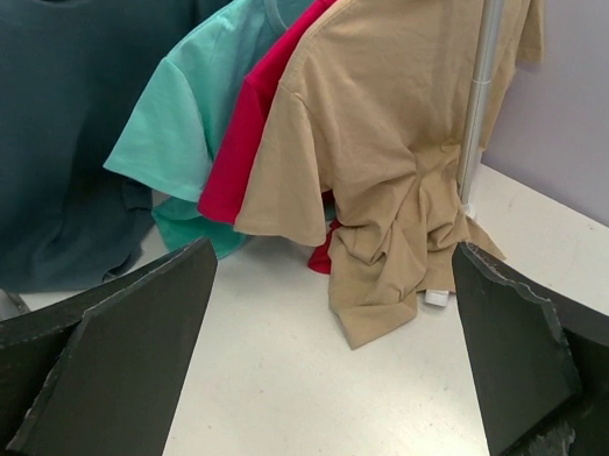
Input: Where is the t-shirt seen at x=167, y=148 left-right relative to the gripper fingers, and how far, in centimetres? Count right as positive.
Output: -19.8
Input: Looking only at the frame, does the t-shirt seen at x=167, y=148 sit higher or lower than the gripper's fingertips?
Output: higher
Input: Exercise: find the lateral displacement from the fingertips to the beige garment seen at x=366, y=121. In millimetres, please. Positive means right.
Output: 21
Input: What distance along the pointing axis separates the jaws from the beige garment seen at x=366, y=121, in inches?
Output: 13.7
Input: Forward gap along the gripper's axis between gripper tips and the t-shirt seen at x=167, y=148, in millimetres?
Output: 276
